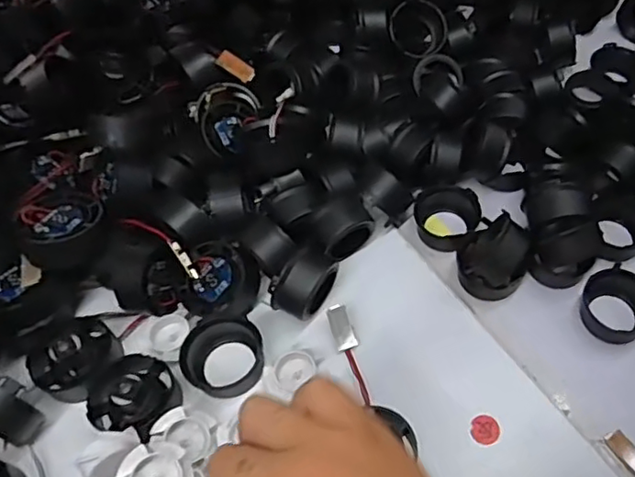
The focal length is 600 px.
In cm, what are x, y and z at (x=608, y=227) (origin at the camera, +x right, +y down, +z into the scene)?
(24.4, -0.9, 47.1)

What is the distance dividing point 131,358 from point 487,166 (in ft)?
1.006

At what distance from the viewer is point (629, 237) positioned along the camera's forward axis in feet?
1.510

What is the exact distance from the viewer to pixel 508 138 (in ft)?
1.556

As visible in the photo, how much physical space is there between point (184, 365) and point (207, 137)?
177mm

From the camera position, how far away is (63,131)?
0.493m

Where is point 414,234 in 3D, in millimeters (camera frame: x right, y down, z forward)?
(82, -3, 488)

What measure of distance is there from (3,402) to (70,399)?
0.050 meters

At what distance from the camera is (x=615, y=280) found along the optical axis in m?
0.423

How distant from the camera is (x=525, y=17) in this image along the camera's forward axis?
1.865 feet

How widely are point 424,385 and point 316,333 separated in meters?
0.085

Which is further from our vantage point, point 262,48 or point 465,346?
point 262,48

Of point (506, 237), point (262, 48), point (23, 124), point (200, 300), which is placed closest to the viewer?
point (506, 237)

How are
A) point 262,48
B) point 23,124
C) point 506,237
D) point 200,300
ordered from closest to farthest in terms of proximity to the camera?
point 506,237 → point 200,300 → point 23,124 → point 262,48

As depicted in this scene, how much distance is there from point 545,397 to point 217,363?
0.755ft

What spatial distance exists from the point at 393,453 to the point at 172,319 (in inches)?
8.75

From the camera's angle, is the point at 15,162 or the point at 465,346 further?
the point at 15,162

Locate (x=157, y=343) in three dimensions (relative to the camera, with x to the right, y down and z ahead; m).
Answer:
(-0.109, 0.074, 0.442)

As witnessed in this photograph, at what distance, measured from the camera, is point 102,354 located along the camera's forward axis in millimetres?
440

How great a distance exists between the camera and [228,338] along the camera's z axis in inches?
16.81

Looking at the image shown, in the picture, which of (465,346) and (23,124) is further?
(23,124)

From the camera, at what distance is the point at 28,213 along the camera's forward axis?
429 mm

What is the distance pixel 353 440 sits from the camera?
279 mm
